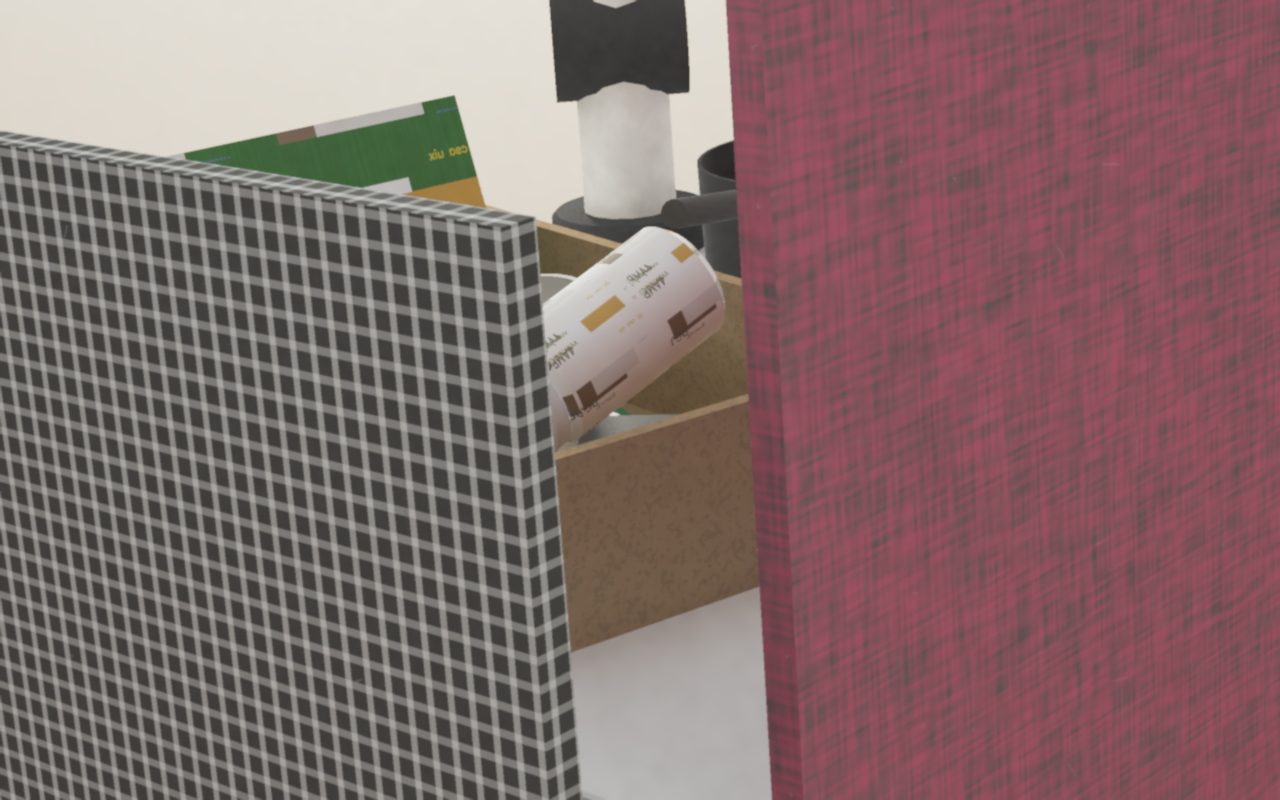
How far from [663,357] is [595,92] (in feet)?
2.375

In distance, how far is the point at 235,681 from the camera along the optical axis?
1375 mm

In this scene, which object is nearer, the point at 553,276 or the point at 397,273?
the point at 397,273

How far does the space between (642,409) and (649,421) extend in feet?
0.681

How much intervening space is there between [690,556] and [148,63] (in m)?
3.165

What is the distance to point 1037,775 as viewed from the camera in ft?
5.078

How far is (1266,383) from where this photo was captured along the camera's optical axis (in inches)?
65.78

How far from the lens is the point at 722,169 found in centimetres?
239.3

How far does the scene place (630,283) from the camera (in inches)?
69.97

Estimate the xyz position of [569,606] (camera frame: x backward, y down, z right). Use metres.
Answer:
(-1.680, 0.120, -0.041)

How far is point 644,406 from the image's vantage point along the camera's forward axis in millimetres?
2098

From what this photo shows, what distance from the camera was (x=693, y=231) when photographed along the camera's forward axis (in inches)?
98.32

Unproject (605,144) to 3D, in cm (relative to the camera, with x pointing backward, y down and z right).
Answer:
(-248.1, -22.0, -3.0)

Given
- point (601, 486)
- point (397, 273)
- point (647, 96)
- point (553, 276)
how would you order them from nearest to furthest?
point (397, 273), point (601, 486), point (553, 276), point (647, 96)

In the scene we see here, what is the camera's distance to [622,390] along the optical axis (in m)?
1.772

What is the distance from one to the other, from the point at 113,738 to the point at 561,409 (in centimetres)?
39.8

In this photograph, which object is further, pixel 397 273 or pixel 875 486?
pixel 875 486

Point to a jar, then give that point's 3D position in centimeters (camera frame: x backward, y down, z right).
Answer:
(626, 327), at (-176.5, -4.4, -0.8)
